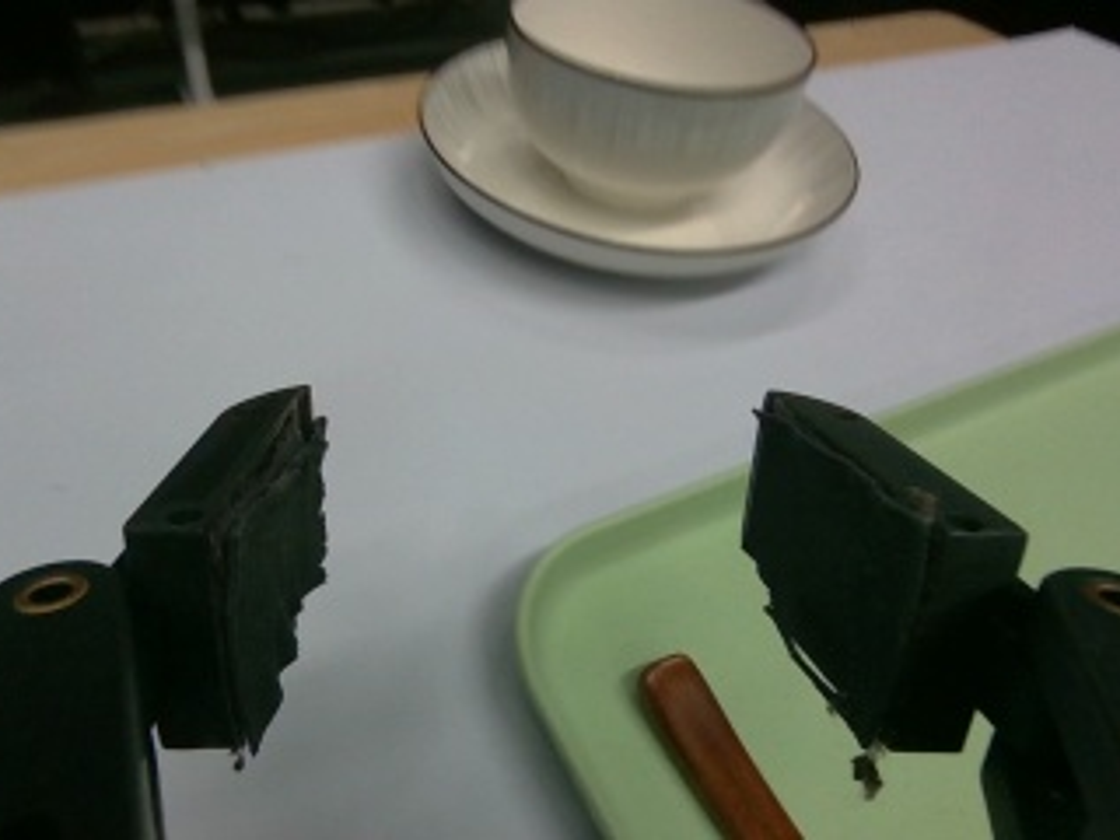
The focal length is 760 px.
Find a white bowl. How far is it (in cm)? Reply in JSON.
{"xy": [691, 54], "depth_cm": 32.1}
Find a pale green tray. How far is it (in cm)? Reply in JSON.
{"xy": [1069, 439], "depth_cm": 25.1}
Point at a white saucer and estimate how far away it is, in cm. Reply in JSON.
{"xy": [740, 222], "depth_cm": 31.2}
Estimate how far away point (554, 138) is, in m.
0.283
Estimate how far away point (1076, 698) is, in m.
0.057
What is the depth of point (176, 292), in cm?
27.3
